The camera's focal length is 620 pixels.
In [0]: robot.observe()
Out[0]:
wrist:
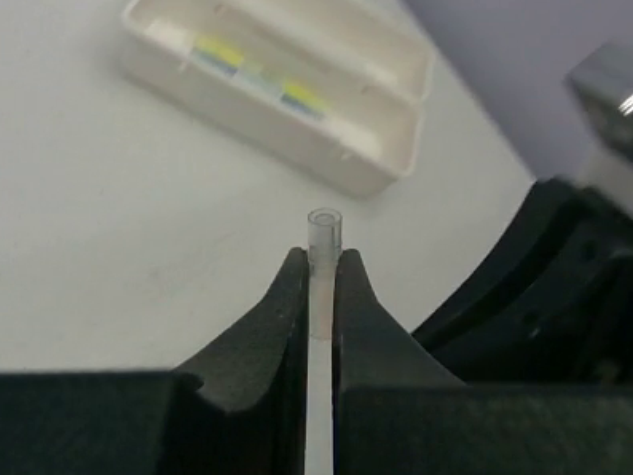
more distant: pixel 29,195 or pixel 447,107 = Pixel 447,107
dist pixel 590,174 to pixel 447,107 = 48.6cm
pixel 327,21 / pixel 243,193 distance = 23.4cm
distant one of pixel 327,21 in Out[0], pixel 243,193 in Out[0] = Pixel 327,21 in Out[0]
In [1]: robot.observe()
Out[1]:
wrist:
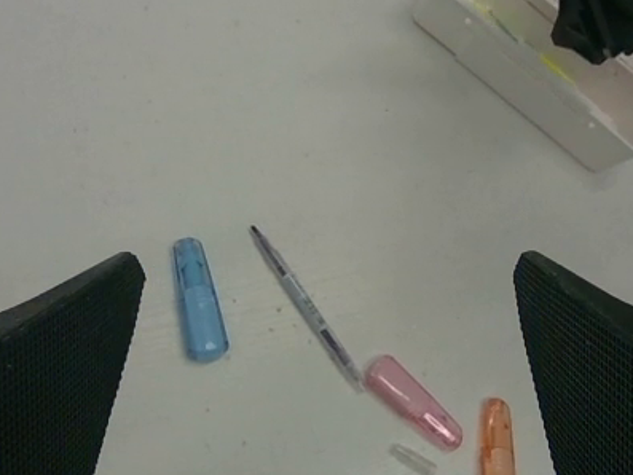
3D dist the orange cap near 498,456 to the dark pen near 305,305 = 18.1cm
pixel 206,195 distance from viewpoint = 47.0cm
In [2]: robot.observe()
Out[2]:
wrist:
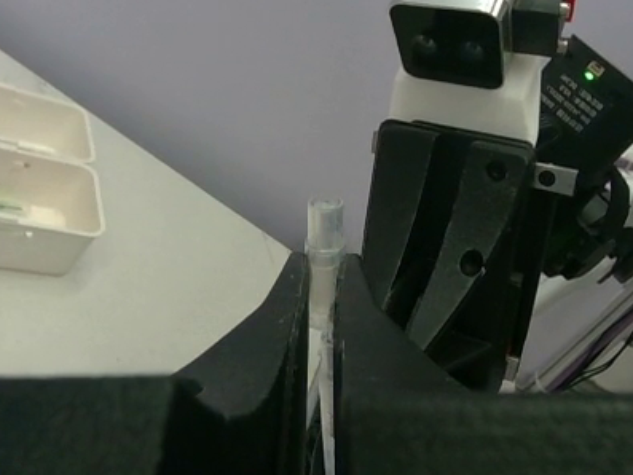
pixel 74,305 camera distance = 55.8cm
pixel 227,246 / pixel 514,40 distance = 55.3cm
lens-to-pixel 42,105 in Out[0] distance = 48.3cm
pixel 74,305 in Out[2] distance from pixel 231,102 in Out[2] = 33.7cm
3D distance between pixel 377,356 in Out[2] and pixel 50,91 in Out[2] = 78.4cm
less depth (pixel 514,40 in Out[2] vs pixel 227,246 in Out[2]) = Pixel 514,40 in Out[2]
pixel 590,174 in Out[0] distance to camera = 24.4cm
